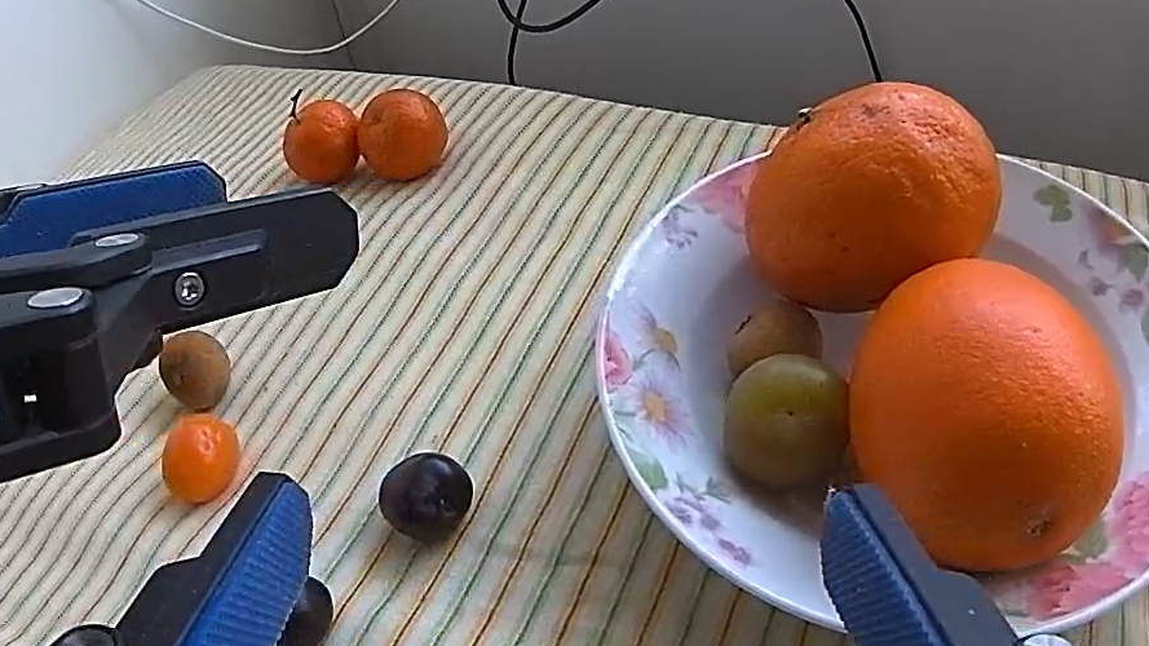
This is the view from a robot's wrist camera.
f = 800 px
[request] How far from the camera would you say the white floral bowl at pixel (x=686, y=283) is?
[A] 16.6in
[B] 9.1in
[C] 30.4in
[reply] B
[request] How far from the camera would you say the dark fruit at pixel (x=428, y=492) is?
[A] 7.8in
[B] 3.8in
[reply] A
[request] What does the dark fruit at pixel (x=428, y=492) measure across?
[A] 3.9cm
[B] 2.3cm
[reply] B
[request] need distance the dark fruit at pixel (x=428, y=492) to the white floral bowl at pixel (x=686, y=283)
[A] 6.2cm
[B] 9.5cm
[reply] B
